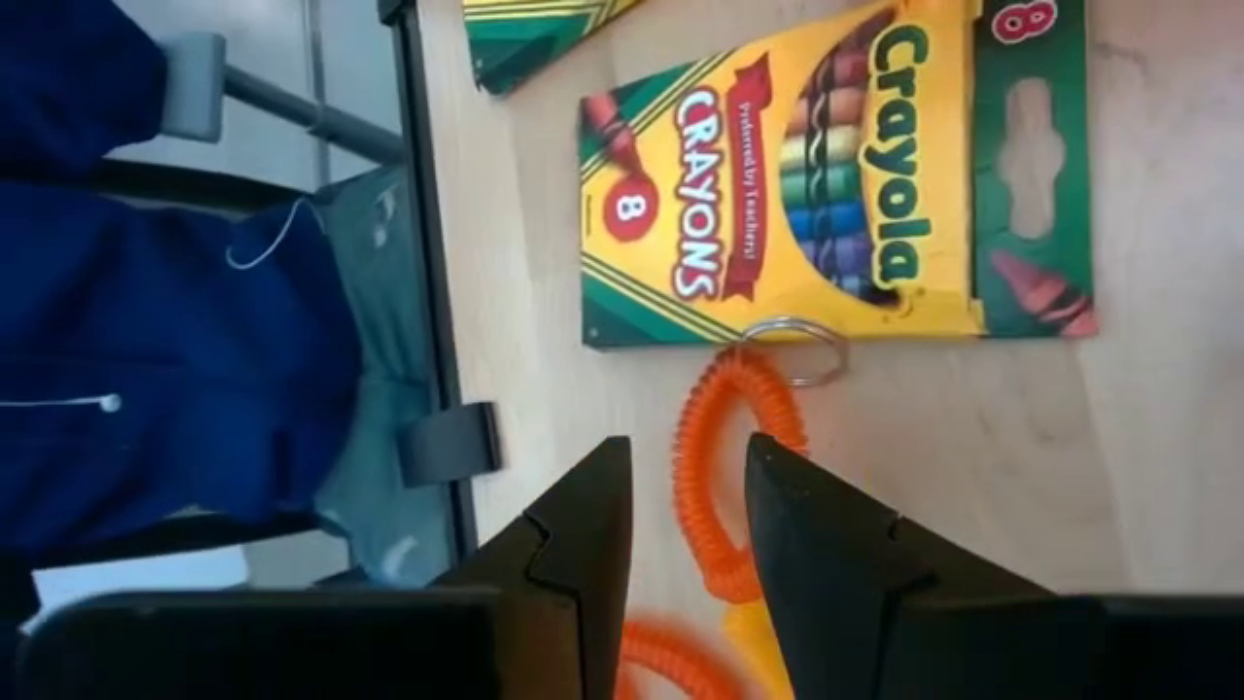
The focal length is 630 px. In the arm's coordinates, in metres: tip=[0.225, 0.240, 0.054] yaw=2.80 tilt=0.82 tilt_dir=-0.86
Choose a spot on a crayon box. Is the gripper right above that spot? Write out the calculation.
Crayon box: at (813, 187)
Spot straight below the gripper: (817, 435)
Gap right in the image ~ 0.006 m
Gap up in the image ~ 0.054 m
Image right, in the arm's axes = (cos(yaw), sin(yaw)) = (cos(2.80), sin(2.80)) = (-0.942, 0.335)
Image up, in the arm's axes = (-sin(yaw), cos(yaw)) = (-0.335, -0.942)
Move = gap right * image right + gap up * image up = 0.006 * (-0.942, 0.335) + 0.054 * (-0.335, -0.942) = (-0.024, -0.049) m
New position = tip + move = (0.225, 0.240) + (-0.024, -0.049) = (0.201, 0.191) m
Length of the move = sqrt((-0.024)**2 + (-0.049)**2) = 0.055 m
Lined up (within 0.02 m)? 0.055 >= 0.02, so no
